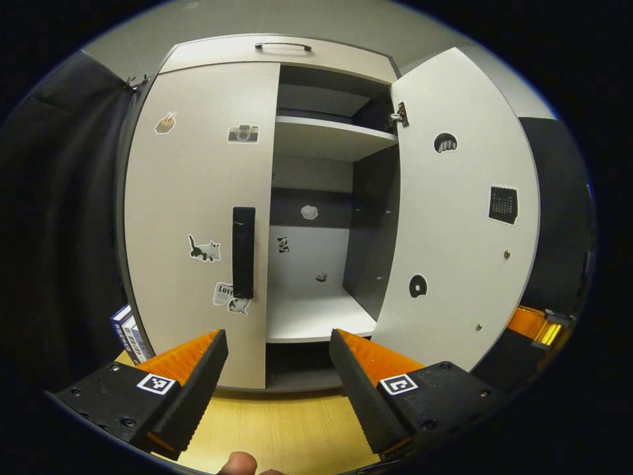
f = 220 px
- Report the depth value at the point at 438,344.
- Depth: 232 millimetres.
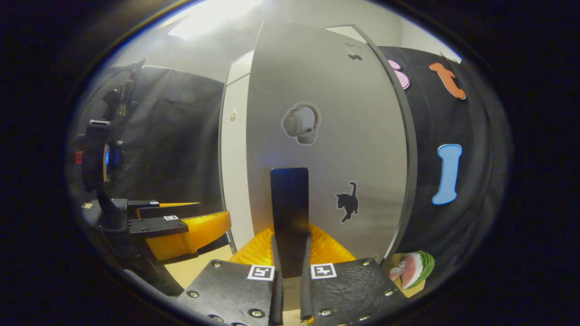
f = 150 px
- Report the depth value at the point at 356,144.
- Depth: 145 millimetres.
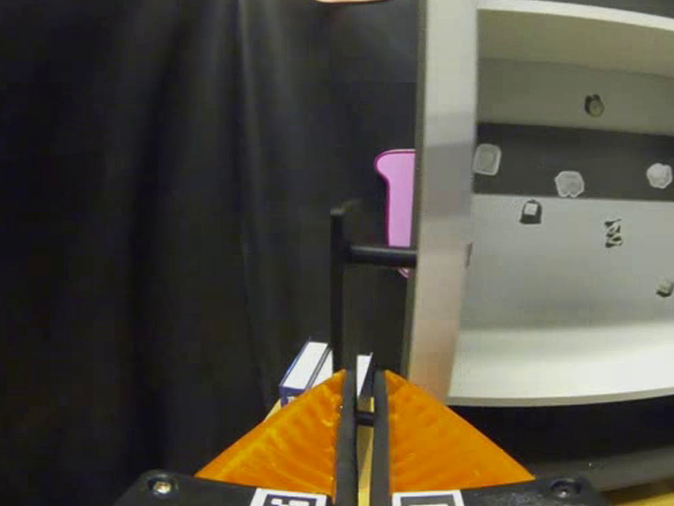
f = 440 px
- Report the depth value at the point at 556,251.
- Depth: 633 millimetres.
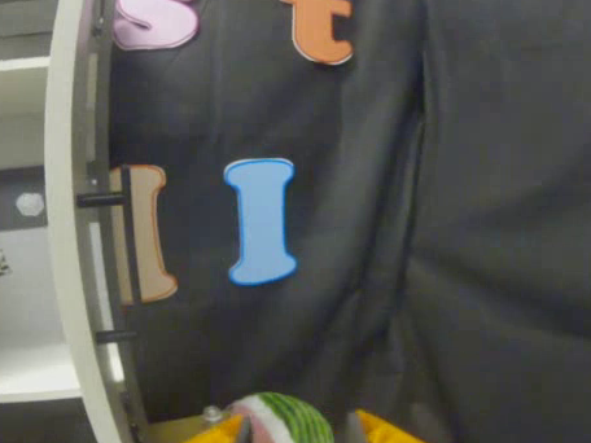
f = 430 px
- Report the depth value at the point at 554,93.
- Depth: 681 millimetres.
